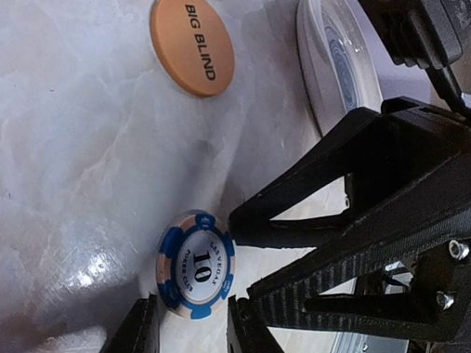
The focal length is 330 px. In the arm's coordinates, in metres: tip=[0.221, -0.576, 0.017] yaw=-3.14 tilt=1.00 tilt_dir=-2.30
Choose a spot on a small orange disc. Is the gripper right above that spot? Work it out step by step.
Small orange disc: at (189, 32)
Going straight down, the gripper lands at: (169, 306)
Gap right in the picture ~ 0.010 m
Gap up in the picture ~ 0.103 m
Picture right, in the arm's axes = (cos(yaw), sin(yaw)) = (cos(-3.14), sin(-3.14)) = (-1.000, -0.002)
Picture up, in the arm's axes = (-sin(yaw), cos(yaw)) = (0.002, -1.000)
Move = gap right * picture right + gap up * picture up = 0.010 * (-1.000, -0.002) + 0.103 * (0.002, -1.000) = (-0.010, -0.103) m
Goal = tip + move = (0.221, -0.576) + (-0.010, -0.103) = (0.211, -0.679) m
Distance to move = sqrt((-0.010)**2 + (-0.103)**2) = 0.103 m
Lined up (within 0.02 m)? 0.103 >= 0.02, so no
